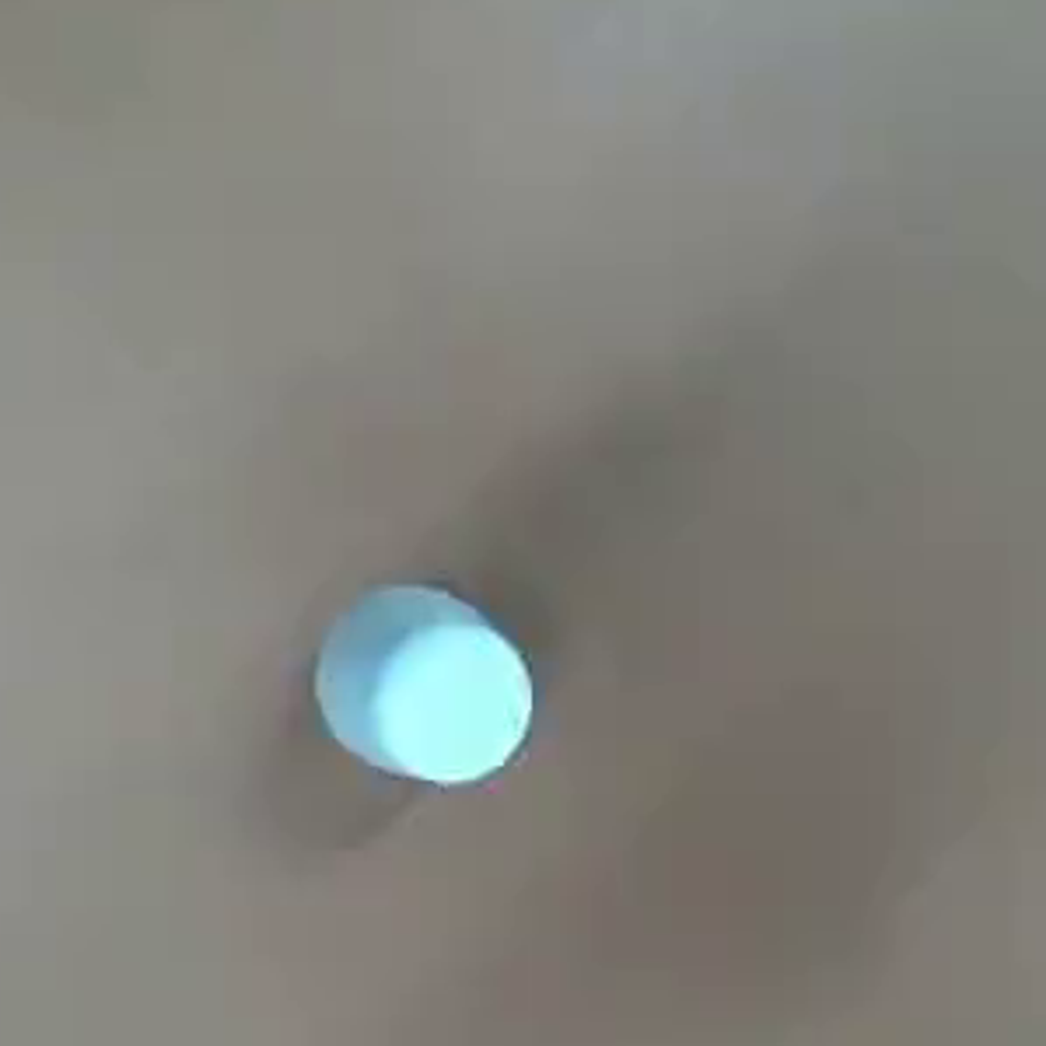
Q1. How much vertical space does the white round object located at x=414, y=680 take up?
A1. 8cm

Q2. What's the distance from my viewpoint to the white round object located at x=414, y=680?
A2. 47cm

